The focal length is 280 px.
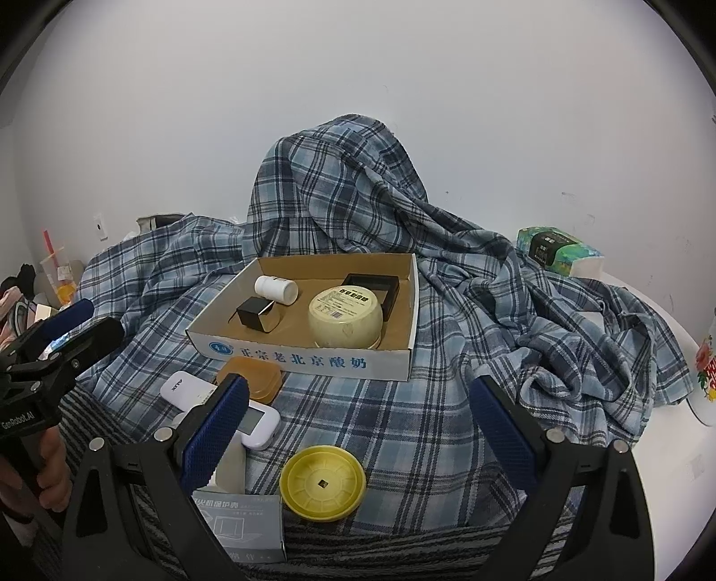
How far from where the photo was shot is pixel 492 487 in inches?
5.17

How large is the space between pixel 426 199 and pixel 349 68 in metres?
0.278

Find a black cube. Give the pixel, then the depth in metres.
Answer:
(255, 314), 0.296 metres

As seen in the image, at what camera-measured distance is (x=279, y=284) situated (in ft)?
1.130

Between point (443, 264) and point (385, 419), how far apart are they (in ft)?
0.719

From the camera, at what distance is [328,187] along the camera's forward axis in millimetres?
338

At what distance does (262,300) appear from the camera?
318 mm

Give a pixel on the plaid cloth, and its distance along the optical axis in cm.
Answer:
(448, 250), 35.1 cm

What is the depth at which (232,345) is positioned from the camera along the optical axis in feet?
0.823

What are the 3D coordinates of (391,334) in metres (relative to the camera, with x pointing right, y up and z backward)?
(0.037, -0.038, -0.290)

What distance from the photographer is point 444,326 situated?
270mm

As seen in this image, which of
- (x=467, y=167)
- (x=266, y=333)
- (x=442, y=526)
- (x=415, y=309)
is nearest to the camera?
(x=442, y=526)

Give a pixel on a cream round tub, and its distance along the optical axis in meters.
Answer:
(346, 322), 0.237 meters

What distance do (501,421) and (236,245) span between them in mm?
462

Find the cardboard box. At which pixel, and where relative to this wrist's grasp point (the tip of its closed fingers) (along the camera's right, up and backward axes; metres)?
(405, 358), offset (0.038, -0.012, -0.087)

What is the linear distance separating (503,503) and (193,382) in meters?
0.282

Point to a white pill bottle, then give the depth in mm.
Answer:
[276,289], 344 mm

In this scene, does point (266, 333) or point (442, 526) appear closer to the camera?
point (442, 526)

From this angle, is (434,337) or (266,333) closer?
(434,337)

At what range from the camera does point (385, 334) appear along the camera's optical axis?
0.291 metres

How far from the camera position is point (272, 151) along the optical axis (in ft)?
1.079

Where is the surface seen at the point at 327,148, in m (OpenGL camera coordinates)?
(-0.038, 0.196, -0.319)

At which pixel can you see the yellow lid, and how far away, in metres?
(323, 483), 0.156 metres
